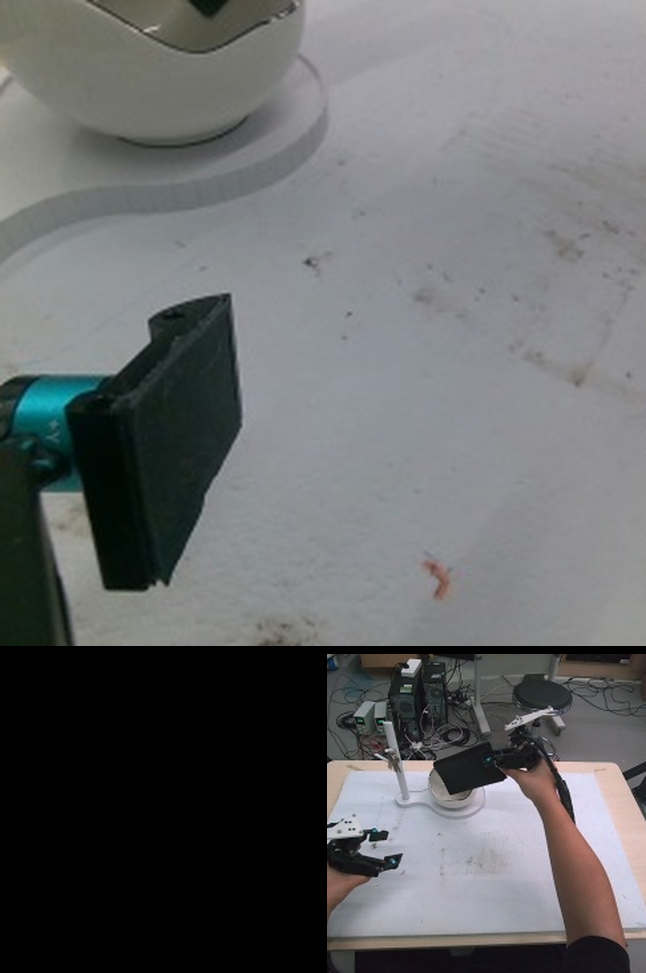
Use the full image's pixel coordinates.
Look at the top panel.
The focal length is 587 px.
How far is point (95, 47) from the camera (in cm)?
21.6
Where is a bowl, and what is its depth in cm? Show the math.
Position in the image: (133, 66)
Endpoints: (12, 72), (286, 72)
Apparent size = 286 - 12 = 274 px
Real size: about 11.1 cm
Depth = focal length * real size / apparent size = 587 * 11.1 / 274 = 23.8 cm
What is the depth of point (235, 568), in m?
0.169
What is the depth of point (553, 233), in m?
0.279
